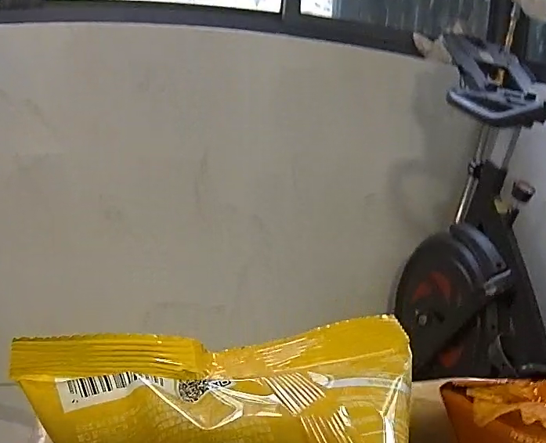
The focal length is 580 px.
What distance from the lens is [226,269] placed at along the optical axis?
1.61 meters

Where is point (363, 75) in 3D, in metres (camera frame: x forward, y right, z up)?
(1.579, 0.247, 0.409)

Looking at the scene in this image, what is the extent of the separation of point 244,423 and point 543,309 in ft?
5.10

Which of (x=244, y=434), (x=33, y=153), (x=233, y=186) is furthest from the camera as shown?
(x=233, y=186)

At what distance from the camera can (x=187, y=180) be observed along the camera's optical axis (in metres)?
1.51

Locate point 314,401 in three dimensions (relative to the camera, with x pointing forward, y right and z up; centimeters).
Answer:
(12.8, 1.0, -4.0)

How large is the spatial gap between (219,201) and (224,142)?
0.16 m

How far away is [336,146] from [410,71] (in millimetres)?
313

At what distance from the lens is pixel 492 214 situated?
1315mm

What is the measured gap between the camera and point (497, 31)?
1756 mm

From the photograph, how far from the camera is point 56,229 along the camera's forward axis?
143.8 centimetres

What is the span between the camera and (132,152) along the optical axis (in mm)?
1454

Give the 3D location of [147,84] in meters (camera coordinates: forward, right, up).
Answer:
(1.425, -0.306, 0.350)

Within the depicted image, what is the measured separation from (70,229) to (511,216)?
1081mm

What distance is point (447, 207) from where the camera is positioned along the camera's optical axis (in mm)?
1750

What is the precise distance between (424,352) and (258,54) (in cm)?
88.1

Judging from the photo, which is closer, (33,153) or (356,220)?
(33,153)

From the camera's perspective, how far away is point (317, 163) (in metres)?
1.61

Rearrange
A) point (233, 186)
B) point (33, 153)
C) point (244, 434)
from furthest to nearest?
point (233, 186)
point (33, 153)
point (244, 434)

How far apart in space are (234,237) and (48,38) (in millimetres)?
721

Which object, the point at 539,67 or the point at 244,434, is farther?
the point at 539,67

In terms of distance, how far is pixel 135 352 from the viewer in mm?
132

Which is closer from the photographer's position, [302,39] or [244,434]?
[244,434]
